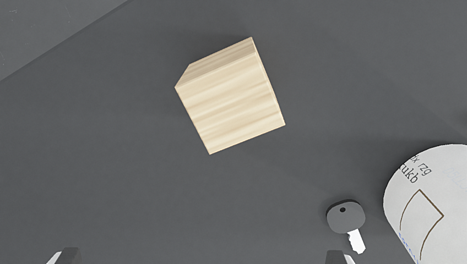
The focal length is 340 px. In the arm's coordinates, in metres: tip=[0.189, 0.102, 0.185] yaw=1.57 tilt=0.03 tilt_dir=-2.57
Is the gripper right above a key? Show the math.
Key: pixel (347, 221)
Where the gripper would land: (217, 154)
Offset right in the picture ≈ 0.090 m
Offset up in the picture ≈ -0.048 m
Picture right, in the arm's axes = (cos(yaw), sin(yaw)) = (cos(1.57), sin(1.57)) = (0.001, 1.000)
Picture up, in the arm's axes = (-sin(yaw), cos(yaw)) = (-1.000, 0.001)
Move = offset right × picture right + offset up × picture up = 0.090 × (0.001, 1.000) + (-0.048) × (-1.000, 0.001) = (0.048, 0.090) m
New position = tip + move = (0.189, 0.102) + (0.048, 0.090) = (0.237, 0.192) m
Length of the move = √(0.048² + 0.090²) = 0.102 m
Lined up (within 0.02 m)? 0.102 ≥ 0.02, so no
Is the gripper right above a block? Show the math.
Block: pixel (229, 97)
Where the gripper would land: (217, 154)
Offset right in the picture ≈ 0.009 m
Offset up in the picture ≈ 0.054 m
Picture right, in the arm's axes = (cos(yaw), sin(yaw)) = (cos(1.57), sin(1.57)) = (0.001, 1.000)
Picture up, in the arm's axes = (-sin(yaw), cos(yaw)) = (-1.000, 0.001)
Move = offset right × picture right + offset up × picture up = 0.009 × (0.001, 1.000) + 0.054 × (-1.000, 0.001) = (-0.054, 0.009) m
New position = tip + move = (0.189, 0.102) + (-0.054, 0.009) = (0.135, 0.111) m
Length of the move = √((-0.054)² + 0.009²) = 0.055 m
Lined up (within 0.02 m)? 0.055 ≥ 0.02, so no
